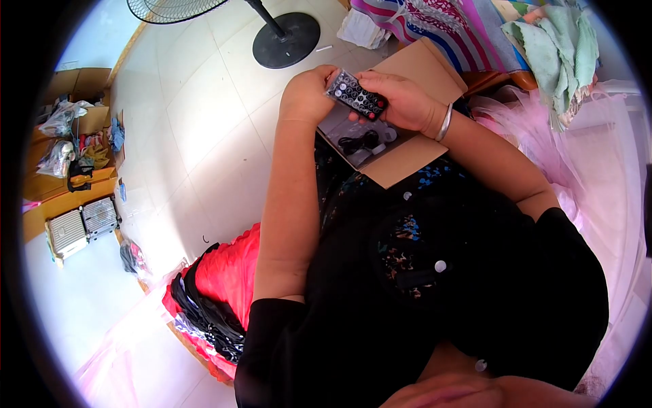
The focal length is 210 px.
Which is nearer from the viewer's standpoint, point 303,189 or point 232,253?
point 303,189

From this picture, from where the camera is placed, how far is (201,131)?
101.8 cm

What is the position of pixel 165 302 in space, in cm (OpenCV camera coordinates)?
(-109.2, 56.7, 84.5)

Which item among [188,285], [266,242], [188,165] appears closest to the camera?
[266,242]

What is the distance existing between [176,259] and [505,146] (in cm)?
205.3

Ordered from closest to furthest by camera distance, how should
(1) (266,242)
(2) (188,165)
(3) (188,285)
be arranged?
(1) (266,242) < (3) (188,285) < (2) (188,165)

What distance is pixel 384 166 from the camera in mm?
293

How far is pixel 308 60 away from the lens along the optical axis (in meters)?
0.812

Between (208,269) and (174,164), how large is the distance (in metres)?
0.966

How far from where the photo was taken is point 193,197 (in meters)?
1.159

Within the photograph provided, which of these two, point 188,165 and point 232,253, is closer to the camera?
point 232,253

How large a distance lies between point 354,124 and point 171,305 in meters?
1.351

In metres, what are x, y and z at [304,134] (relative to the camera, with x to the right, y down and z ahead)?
(-0.048, -0.097, 0.250)

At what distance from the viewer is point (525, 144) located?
1.257 ft

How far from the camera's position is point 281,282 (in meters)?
0.234

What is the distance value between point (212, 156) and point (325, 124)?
993mm

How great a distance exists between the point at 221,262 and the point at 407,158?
0.746 metres

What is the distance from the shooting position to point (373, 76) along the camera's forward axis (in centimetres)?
24.3

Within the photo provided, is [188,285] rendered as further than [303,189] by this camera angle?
Yes

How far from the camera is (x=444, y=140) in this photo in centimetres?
26.1

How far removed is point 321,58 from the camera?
0.798m

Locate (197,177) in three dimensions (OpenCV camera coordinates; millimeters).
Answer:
(-939, -216, 1108)

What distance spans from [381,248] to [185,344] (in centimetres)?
308.6
